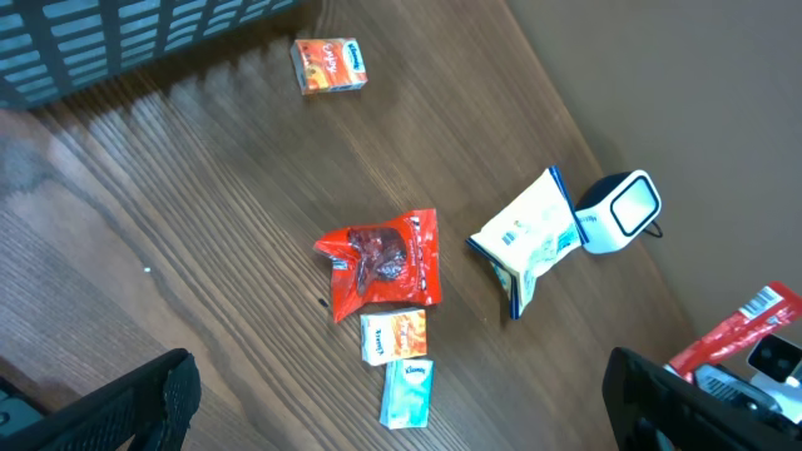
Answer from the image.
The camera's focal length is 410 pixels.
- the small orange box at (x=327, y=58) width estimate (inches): 2.9
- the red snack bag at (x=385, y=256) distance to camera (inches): 16.8
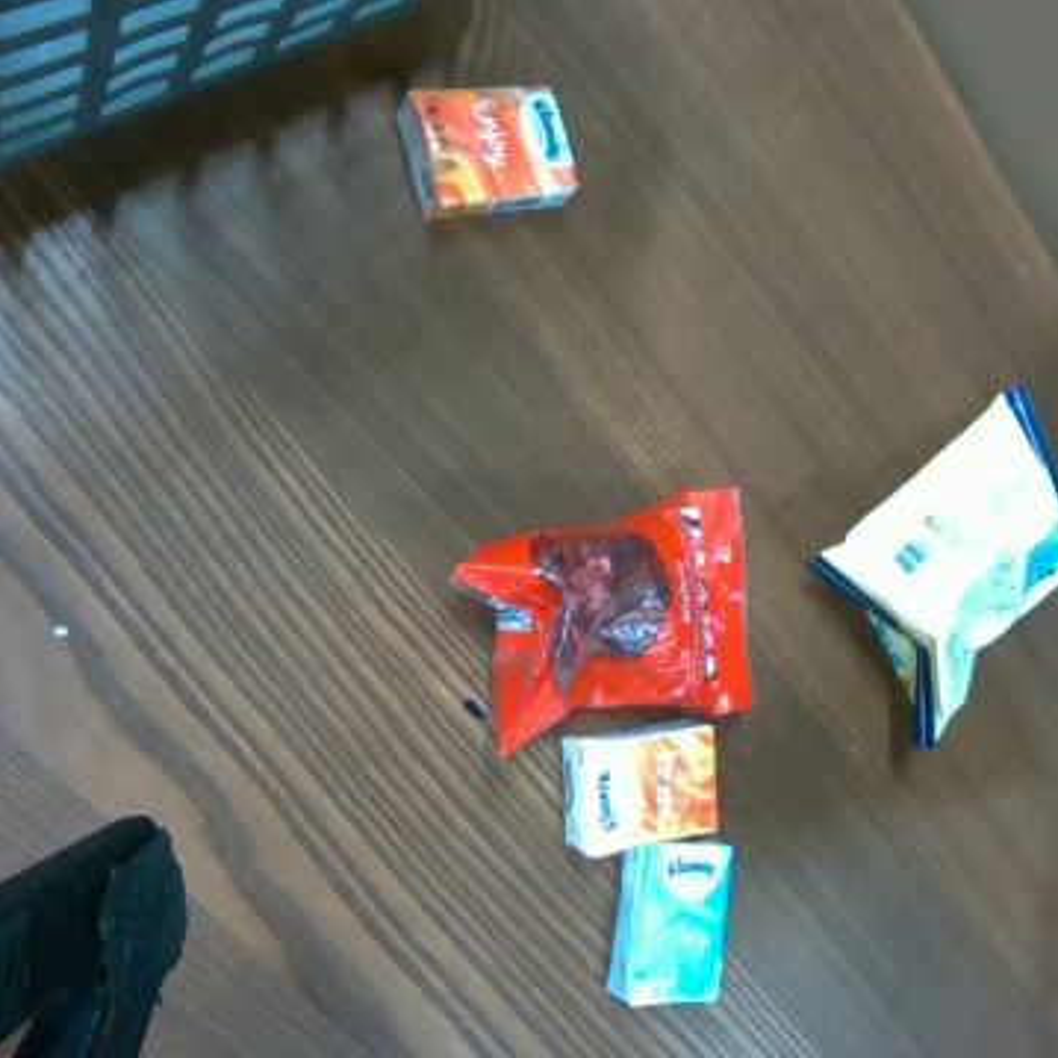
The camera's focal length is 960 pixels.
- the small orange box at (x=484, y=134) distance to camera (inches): 17.2
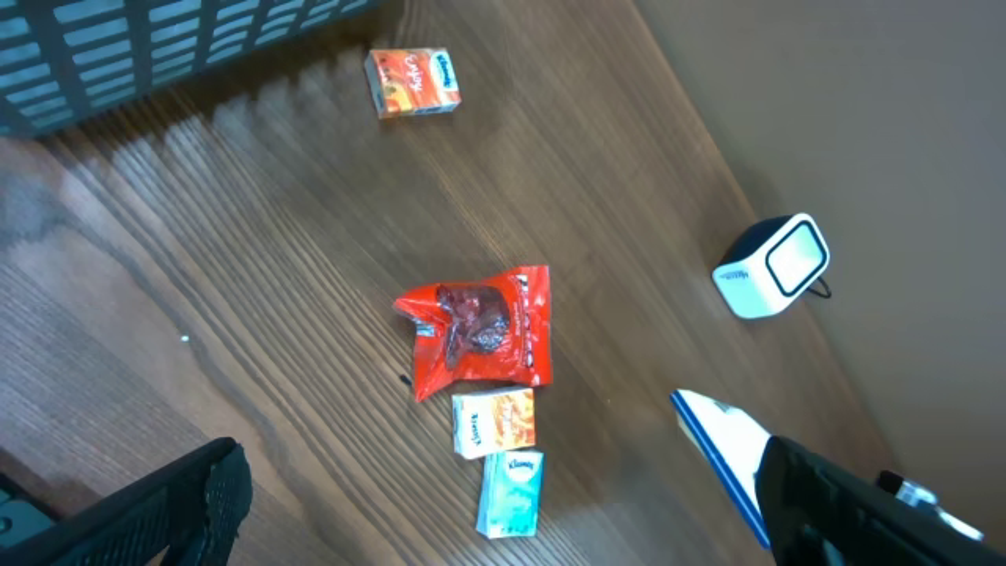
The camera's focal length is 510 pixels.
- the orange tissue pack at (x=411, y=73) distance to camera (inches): 17.2
